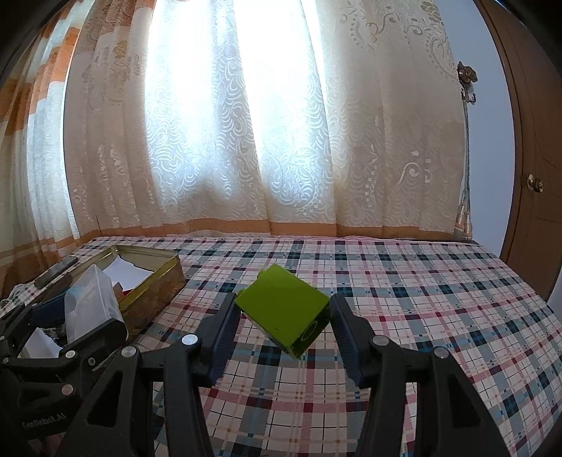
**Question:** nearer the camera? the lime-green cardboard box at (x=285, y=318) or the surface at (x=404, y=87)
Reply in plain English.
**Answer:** Of the lime-green cardboard box at (x=285, y=318) and the surface at (x=404, y=87), the shallower in depth is the lime-green cardboard box at (x=285, y=318).

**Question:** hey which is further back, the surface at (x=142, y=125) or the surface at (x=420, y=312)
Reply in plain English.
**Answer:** Between the surface at (x=142, y=125) and the surface at (x=420, y=312), the one lying at greater depth is the surface at (x=142, y=125).

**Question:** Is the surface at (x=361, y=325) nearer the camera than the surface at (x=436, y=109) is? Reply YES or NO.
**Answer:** YES.

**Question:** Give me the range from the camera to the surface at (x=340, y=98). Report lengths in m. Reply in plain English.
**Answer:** The depth of the surface at (x=340, y=98) is 0.341 meters.

